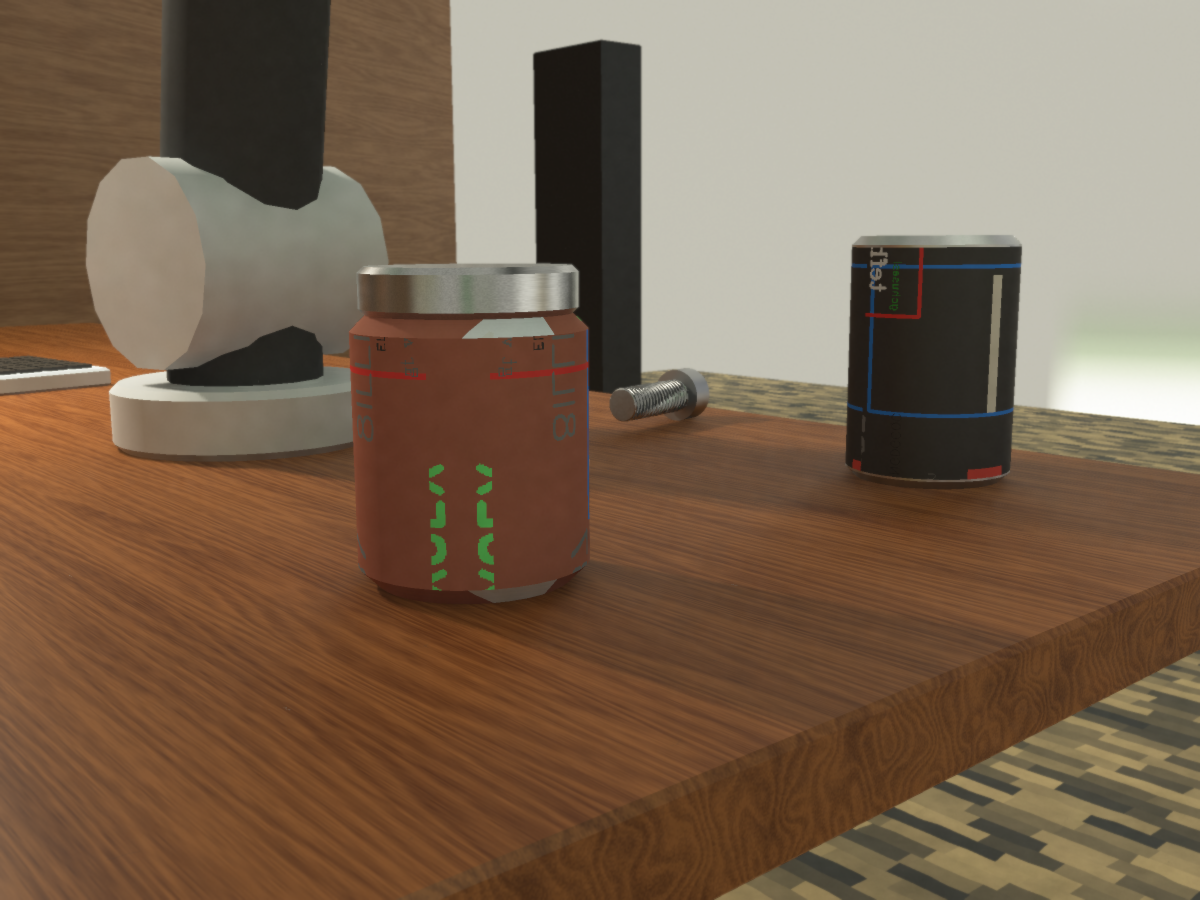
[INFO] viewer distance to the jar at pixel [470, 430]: 0.352 m
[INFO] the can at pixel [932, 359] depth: 0.519 m
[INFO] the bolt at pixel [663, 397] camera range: 0.710 m
